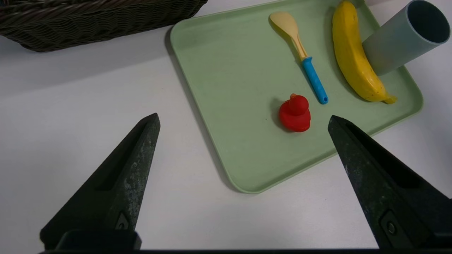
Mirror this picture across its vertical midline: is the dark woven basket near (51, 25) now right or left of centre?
right
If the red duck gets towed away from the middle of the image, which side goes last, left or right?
left
